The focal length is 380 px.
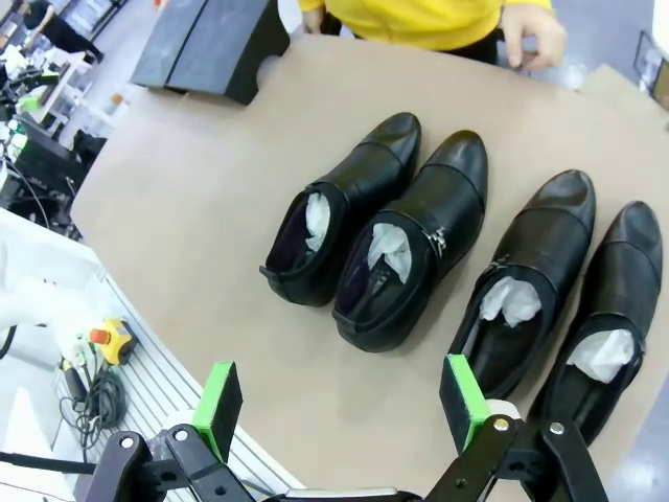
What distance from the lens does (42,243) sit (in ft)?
2.330

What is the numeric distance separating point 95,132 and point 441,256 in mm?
3699

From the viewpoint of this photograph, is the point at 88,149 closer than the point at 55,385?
No

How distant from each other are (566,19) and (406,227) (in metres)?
1.797

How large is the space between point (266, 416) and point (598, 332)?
38.2 cm

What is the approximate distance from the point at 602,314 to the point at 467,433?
23.0 centimetres

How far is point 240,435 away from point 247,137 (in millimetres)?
513

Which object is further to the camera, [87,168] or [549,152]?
[87,168]

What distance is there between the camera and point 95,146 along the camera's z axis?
2634mm

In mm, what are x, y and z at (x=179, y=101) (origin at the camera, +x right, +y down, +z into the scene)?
(-349, -352, 754)

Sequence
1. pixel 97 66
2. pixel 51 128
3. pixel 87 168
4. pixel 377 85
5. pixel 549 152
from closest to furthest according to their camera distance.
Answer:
pixel 549 152 → pixel 377 85 → pixel 87 168 → pixel 51 128 → pixel 97 66

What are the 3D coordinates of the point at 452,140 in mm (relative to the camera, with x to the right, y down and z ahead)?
(136, -137, 411)

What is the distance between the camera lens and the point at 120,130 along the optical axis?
85.1 centimetres

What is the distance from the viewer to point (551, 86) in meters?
0.412

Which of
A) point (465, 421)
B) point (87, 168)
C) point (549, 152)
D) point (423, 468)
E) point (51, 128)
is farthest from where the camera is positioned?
point (51, 128)

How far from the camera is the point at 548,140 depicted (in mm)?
396

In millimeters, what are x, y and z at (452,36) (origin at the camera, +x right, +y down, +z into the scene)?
(233, -442, 639)

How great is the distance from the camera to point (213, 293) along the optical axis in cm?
53.7

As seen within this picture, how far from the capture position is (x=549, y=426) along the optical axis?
90 millimetres

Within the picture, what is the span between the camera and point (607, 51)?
1189 mm

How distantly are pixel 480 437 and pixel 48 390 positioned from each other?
126.7cm

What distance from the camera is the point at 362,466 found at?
378mm

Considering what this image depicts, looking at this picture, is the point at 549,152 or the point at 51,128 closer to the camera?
the point at 549,152
